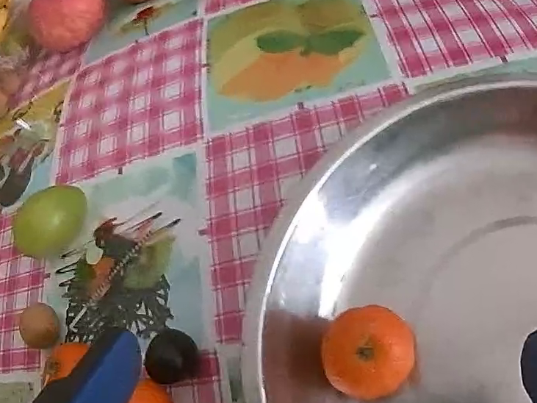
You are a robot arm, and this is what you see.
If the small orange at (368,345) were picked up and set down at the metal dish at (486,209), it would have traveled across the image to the right.
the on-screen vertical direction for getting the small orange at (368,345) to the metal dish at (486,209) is up
